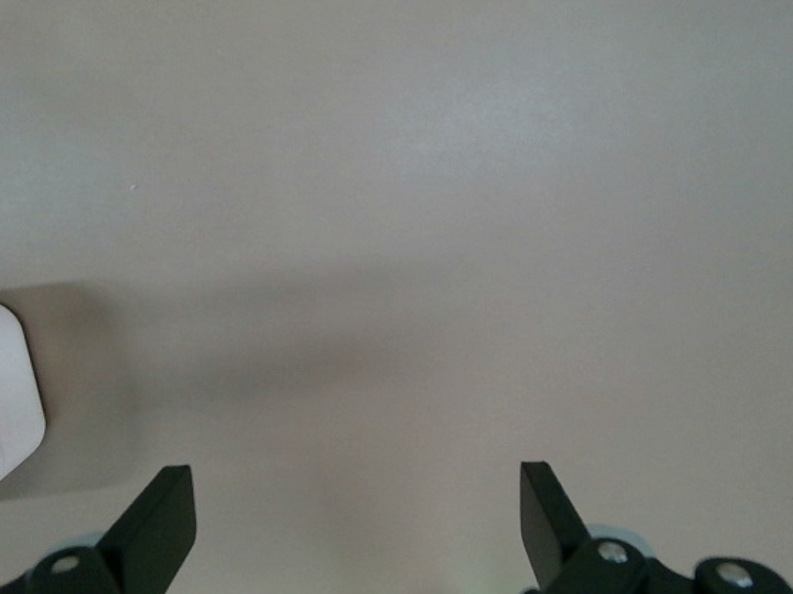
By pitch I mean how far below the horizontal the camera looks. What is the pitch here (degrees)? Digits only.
78
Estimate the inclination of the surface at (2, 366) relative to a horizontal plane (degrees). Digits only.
80
